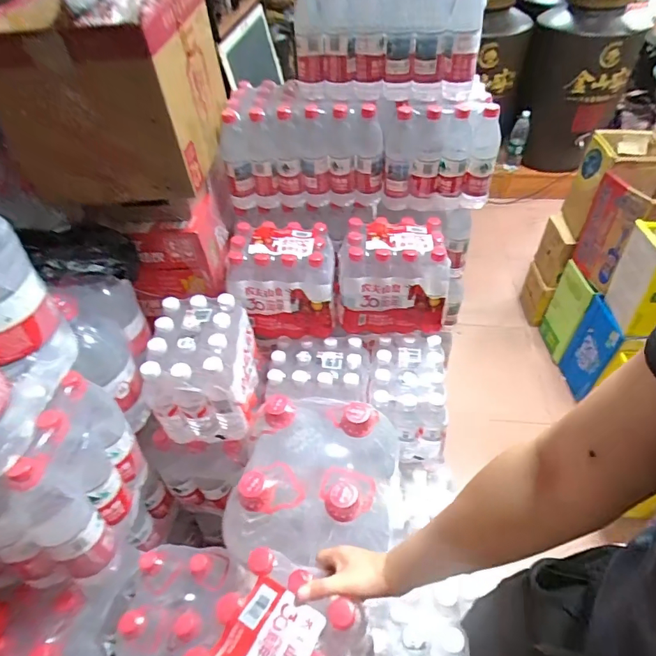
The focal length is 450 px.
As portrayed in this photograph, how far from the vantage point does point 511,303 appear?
204.1 centimetres

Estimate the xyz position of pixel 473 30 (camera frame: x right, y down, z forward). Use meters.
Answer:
(0.272, -0.557, 0.841)

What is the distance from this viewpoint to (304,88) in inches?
39.15

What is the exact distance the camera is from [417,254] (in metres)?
0.986

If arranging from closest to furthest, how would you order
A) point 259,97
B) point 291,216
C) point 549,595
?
point 549,595, point 259,97, point 291,216

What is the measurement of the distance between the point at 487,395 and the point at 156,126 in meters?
1.618

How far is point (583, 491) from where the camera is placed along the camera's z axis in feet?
1.216

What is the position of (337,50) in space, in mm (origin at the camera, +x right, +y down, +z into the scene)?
(20, -590, 952)

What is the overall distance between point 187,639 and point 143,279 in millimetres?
737

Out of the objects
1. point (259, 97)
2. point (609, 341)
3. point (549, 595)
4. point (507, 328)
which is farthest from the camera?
point (507, 328)

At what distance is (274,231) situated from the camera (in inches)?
41.77

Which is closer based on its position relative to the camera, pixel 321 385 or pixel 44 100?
pixel 44 100

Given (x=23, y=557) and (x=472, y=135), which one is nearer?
(x=23, y=557)

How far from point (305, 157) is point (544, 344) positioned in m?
1.424

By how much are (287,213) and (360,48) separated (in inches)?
15.53

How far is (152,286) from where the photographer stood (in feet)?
3.569

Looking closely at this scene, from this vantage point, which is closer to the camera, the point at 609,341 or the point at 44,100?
the point at 44,100

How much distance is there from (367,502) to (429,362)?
41.2 cm

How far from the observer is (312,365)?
1056 millimetres

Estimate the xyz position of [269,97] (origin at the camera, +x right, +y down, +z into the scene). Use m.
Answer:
(-0.134, -0.528, 1.030)

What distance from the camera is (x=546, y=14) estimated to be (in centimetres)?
210.8

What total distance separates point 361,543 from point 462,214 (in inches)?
32.20

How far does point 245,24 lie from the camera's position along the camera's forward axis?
2.247 m
